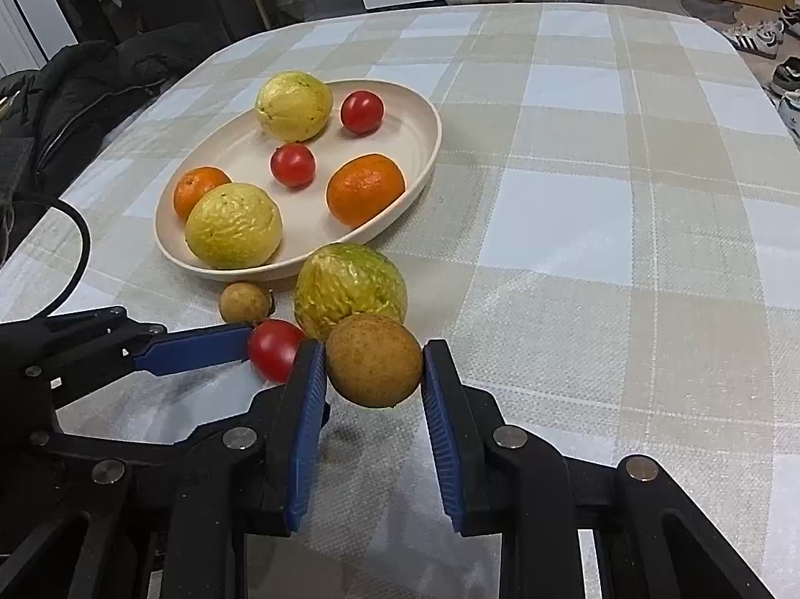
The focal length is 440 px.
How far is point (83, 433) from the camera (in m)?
0.202
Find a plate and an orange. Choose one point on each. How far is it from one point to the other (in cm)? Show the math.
Plate: pixel (408, 134), depth ≈ 29.5 cm
Orange: pixel (364, 183), depth ≈ 22.8 cm
Gap across the image ≈ 5.3 cm
Depth gap = 29.5 - 22.8 = 6.7 cm
Straight-line distance = √(gap across the image² + depth gap²) = √(5.3² + 6.7²) = 8.5 cm
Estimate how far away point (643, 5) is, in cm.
145.3
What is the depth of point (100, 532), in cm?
4.7
